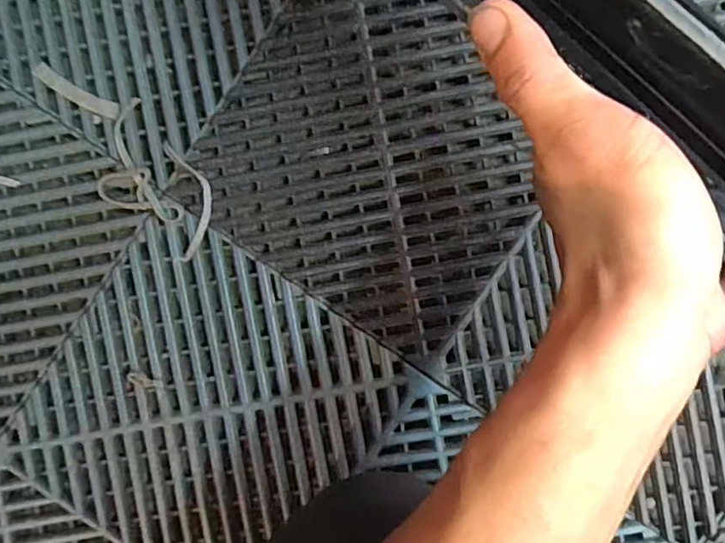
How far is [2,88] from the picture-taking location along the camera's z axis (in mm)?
373

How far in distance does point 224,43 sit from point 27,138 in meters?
0.14

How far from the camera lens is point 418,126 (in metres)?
0.36

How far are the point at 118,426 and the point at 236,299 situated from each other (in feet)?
0.36

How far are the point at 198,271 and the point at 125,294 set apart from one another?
4.9cm

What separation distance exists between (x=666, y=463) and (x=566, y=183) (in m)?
0.26

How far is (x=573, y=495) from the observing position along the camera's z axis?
0.587ft

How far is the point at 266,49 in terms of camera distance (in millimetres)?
367

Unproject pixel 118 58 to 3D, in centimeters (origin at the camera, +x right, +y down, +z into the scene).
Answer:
(-15.4, -13.5, 37.1)

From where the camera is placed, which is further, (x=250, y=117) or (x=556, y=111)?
(x=250, y=117)

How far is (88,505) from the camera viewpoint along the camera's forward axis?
377 millimetres

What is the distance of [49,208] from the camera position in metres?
0.38

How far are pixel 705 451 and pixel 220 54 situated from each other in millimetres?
387

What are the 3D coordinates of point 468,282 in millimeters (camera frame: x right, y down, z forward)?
(66, 7, 363)

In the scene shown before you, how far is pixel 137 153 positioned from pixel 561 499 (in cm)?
31.4

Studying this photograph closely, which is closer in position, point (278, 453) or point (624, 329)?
point (624, 329)

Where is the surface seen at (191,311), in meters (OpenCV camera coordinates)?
(-0.109, 0.026, 0.374)

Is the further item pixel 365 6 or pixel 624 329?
pixel 365 6

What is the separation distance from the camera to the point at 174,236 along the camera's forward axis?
0.37m

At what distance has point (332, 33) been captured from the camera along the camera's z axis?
361mm

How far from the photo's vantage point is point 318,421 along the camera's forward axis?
0.37m
